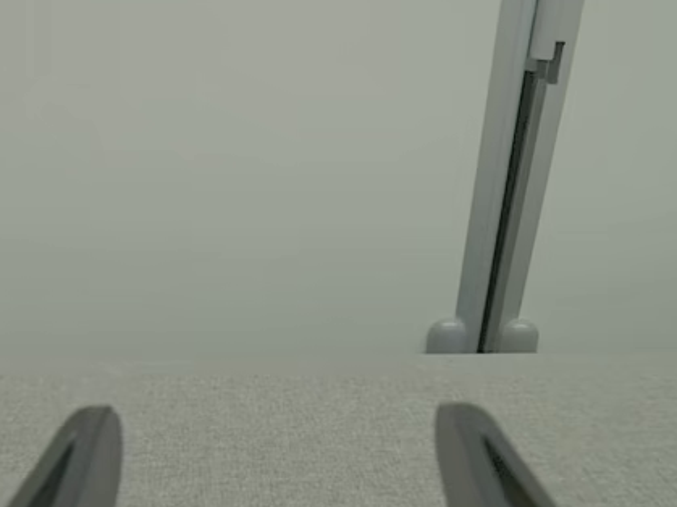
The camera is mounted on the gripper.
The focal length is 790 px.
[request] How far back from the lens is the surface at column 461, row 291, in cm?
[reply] 79.7
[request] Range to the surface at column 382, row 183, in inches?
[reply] 29.3
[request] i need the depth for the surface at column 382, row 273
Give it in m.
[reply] 0.777
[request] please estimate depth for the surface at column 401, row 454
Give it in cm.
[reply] 35.1
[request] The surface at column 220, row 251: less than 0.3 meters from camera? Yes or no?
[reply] no
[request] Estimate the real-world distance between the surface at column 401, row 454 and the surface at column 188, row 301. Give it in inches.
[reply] 17.6
